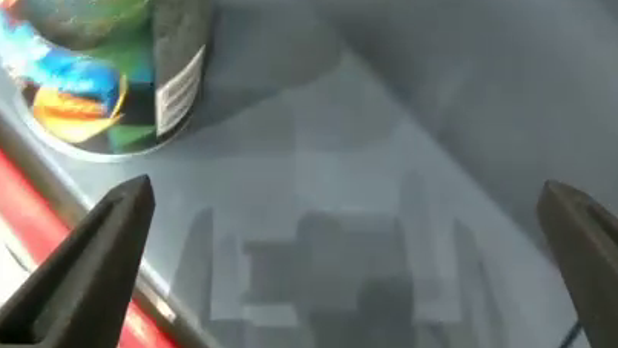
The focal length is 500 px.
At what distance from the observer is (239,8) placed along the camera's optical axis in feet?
0.81

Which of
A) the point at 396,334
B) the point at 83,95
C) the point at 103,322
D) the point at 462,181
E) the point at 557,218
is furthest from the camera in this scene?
the point at 462,181

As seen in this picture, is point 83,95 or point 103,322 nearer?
point 103,322

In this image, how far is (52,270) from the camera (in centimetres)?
8.7

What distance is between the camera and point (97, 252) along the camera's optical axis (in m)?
0.09

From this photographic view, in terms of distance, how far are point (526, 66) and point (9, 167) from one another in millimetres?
259

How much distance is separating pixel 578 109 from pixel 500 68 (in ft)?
0.17

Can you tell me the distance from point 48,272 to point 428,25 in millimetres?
238

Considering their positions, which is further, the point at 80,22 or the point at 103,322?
the point at 80,22

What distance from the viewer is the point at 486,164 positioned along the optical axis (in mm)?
250

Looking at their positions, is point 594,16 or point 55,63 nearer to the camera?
point 55,63

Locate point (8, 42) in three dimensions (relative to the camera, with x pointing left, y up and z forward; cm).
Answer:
(9.3, 4.1, 15.8)

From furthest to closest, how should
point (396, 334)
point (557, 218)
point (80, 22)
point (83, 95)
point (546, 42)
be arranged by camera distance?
point (546, 42) > point (396, 334) > point (83, 95) > point (80, 22) > point (557, 218)

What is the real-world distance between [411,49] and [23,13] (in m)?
0.18

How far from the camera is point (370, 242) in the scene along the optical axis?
219 millimetres

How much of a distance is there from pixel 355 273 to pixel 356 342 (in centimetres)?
2.9

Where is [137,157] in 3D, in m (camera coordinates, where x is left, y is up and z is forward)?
(0.071, 0.007, 0.209)

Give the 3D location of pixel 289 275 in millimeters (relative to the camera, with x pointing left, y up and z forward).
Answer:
(8, -42, 205)

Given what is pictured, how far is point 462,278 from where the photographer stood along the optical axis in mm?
225

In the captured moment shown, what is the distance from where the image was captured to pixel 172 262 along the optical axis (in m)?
0.20

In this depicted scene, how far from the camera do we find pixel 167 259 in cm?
19.7

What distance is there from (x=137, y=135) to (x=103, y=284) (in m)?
0.12

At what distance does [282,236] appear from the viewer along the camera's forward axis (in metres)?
0.21
